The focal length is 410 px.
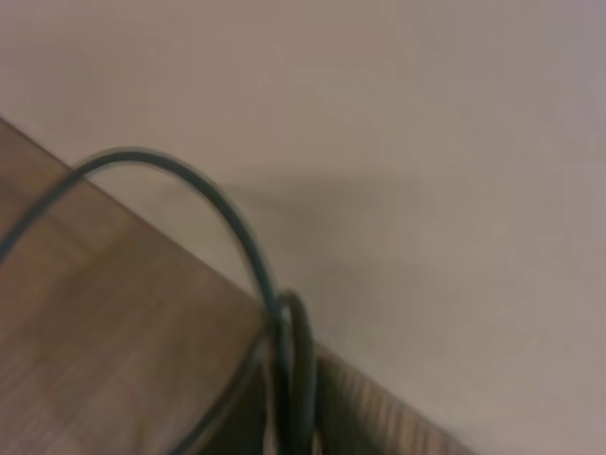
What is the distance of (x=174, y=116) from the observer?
21.0 centimetres

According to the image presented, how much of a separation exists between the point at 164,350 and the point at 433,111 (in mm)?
186

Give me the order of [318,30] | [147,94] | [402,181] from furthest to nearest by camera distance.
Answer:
[147,94], [402,181], [318,30]

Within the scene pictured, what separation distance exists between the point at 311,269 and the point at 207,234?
69mm

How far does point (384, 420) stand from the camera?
27.0cm

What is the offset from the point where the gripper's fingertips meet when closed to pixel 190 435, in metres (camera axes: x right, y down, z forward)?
(-0.057, 0.074, 0.116)

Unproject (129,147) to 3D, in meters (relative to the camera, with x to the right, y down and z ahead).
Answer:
(-0.100, -0.046, 0.232)

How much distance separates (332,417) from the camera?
0.214 ft

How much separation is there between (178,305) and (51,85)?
5.72 inches

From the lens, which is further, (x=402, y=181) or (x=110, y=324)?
(x=110, y=324)

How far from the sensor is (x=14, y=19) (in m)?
0.21

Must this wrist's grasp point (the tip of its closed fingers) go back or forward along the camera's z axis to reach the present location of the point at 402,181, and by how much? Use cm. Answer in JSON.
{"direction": "forward", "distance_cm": 9.3}

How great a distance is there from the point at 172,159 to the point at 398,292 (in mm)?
145

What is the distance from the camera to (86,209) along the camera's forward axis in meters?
0.25

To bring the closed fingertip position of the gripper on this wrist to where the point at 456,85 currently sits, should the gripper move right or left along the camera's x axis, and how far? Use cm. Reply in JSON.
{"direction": "right", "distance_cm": 6.1}

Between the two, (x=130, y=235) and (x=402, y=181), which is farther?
(x=130, y=235)

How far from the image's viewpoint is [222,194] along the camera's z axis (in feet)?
0.75

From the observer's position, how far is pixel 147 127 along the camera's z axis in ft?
0.72

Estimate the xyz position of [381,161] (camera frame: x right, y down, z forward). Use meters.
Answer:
(0.035, -0.030, 0.185)

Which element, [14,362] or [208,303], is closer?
[14,362]

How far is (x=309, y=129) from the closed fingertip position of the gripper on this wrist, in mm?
124

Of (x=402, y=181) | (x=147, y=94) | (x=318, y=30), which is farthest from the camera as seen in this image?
(x=147, y=94)

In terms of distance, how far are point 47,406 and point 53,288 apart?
0.198ft

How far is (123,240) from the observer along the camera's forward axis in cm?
25.3

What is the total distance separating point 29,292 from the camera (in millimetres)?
209

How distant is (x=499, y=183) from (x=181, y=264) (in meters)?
0.19

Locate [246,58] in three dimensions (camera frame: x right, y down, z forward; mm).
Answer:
(-25, -75, 181)
